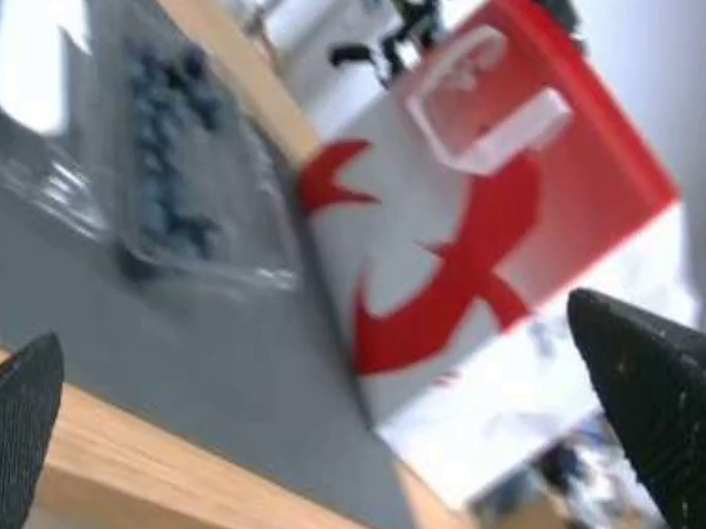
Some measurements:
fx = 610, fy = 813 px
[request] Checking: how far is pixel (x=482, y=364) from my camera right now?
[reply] ~54.5cm
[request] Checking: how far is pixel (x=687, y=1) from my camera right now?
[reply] ~394.8cm
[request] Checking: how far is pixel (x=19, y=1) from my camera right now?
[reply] ~27.0cm
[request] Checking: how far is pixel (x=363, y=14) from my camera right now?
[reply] ~338.4cm
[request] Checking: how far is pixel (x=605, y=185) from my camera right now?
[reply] ~52.4cm
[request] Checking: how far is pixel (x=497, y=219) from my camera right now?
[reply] ~55.2cm
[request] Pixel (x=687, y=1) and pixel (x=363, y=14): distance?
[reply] ~199.8cm
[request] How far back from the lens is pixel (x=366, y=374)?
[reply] ~56.2cm
